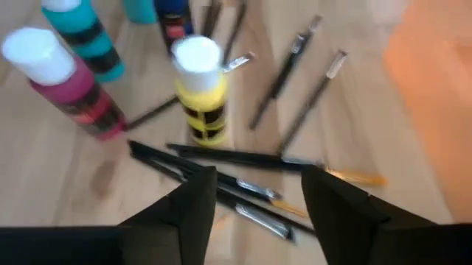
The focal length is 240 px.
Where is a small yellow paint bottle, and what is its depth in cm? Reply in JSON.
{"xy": [197, 52], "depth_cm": 13.7}
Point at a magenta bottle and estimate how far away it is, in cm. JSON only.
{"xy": [57, 73], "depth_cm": 14.2}
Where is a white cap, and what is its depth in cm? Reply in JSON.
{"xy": [33, 50], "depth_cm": 13.1}
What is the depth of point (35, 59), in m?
0.131
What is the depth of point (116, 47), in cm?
25.9
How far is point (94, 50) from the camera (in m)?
0.204
